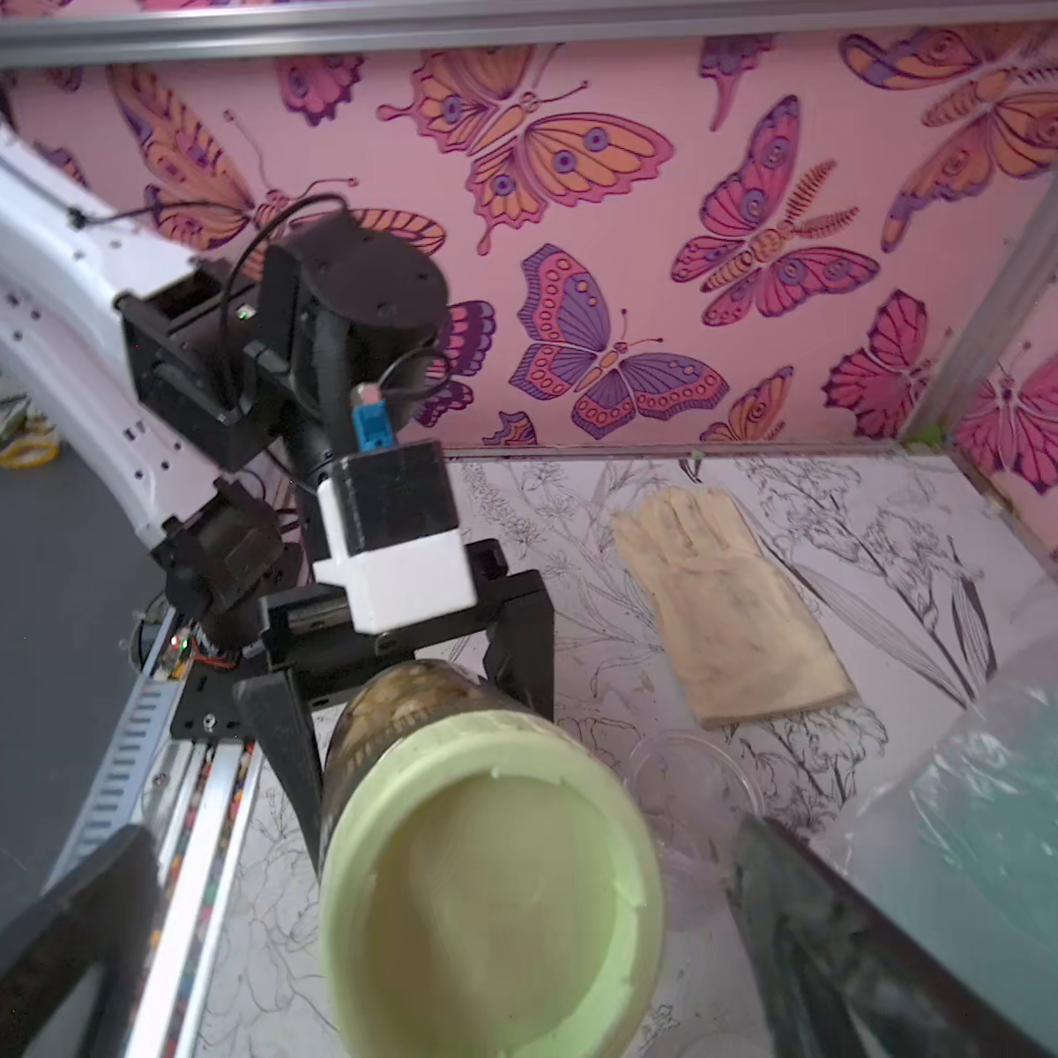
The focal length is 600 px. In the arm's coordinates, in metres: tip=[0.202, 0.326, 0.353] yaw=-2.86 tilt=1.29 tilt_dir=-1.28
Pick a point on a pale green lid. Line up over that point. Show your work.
Pale green lid: pixel (491, 897)
Where the gripper would land: (453, 980)
Gap right in the picture ≈ 0.009 m
Gap up in the picture ≈ 0.014 m
Picture right, in the arm's axes = (cos(yaw), sin(yaw)) = (cos(-2.86), sin(-2.86)) = (-0.961, -0.278)
Picture up, in the arm's axes = (-sin(yaw), cos(yaw)) = (0.278, -0.961)
Move = gap right × picture right + gap up × picture up = 0.009 × (-0.961, -0.278) + 0.014 × (0.278, -0.961) = (-0.005, -0.016) m
New position = tip + move = (0.202, 0.326) + (-0.005, -0.016) = (0.197, 0.310) m
Length of the move = √((-0.005)² + (-0.016)²) = 0.017 m
Lined up before the move (within 0.02 m)? 0.017 < 0.02, so yes
